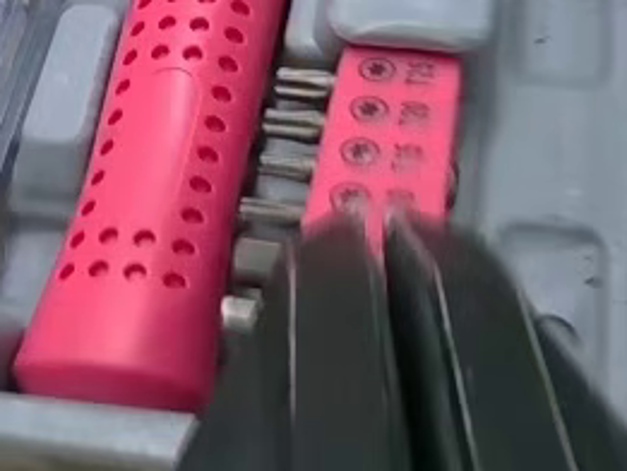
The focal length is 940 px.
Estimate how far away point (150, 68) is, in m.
0.121
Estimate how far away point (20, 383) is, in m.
0.107
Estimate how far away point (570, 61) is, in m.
0.132
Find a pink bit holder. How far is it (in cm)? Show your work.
Position in the image: (385, 140)
Edges: (319, 135), (456, 145)
Size in the image = sqrt((456 - 319)^2 + (145 - 135)^2) = 137 px
Physical size: about 1.7 cm
Distance from the camera = focal length * physical size / size in the image = 940 * 1.7 / 137 = 11.7 cm
